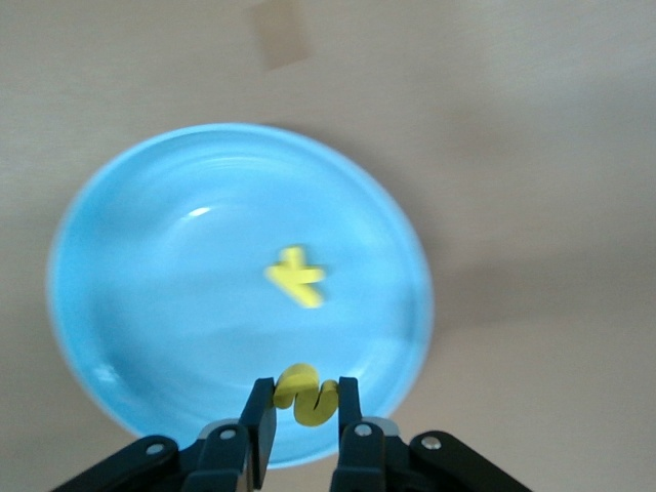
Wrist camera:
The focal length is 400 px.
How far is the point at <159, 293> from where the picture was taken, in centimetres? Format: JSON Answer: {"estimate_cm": 22.5}
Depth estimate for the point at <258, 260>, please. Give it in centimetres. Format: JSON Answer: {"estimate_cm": 22.0}
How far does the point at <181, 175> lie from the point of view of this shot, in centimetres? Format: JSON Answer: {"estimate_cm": 20.2}
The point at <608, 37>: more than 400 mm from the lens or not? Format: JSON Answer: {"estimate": false}
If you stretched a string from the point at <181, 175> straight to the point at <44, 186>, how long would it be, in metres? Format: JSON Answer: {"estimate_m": 0.082}
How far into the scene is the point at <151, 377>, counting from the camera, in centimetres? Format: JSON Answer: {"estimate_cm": 23.6}
